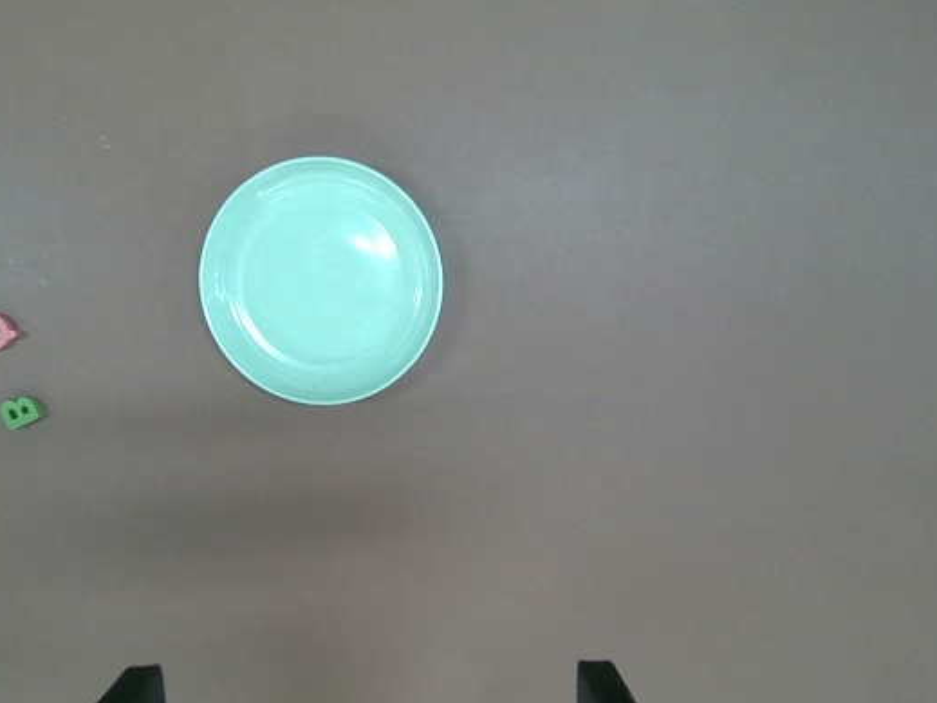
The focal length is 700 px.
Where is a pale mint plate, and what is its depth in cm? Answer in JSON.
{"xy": [318, 259], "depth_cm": 58.5}
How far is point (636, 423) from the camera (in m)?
0.608
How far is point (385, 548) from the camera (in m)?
0.633
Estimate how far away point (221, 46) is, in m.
0.559
